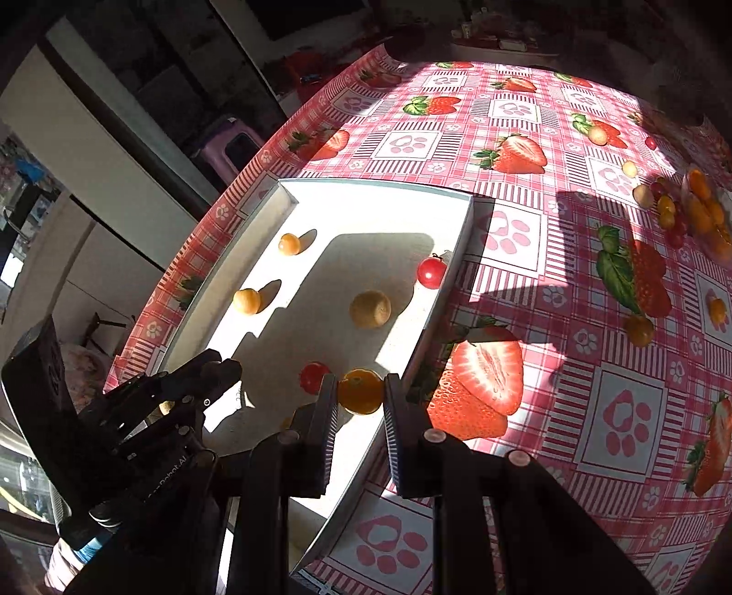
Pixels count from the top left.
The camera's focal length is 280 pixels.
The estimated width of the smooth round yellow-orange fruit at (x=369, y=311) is 3 cm.
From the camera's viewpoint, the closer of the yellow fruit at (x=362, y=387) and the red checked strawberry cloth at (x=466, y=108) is the yellow fruit.
